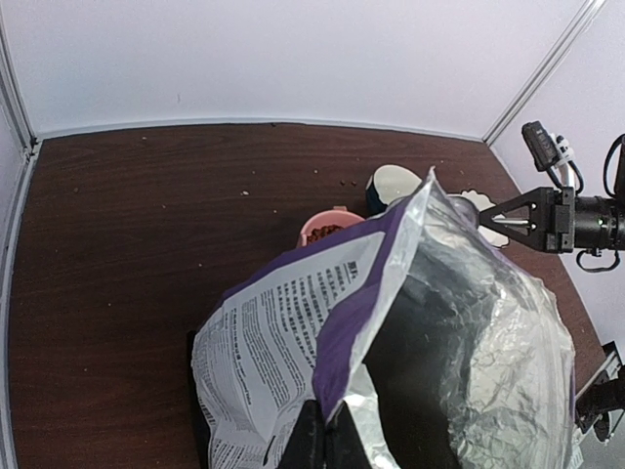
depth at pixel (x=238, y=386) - 5.9 in
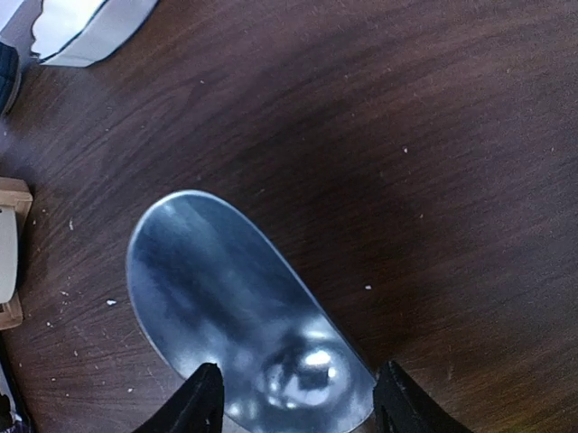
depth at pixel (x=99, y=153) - 7.1 in
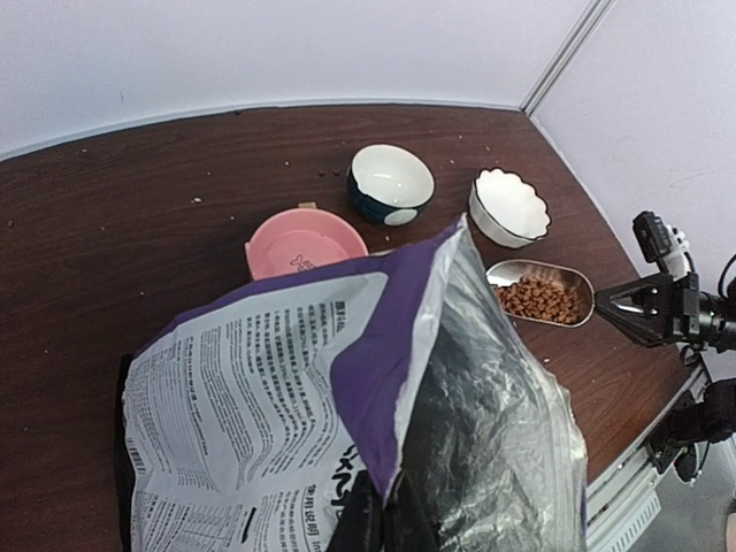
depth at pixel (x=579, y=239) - 25.2 in
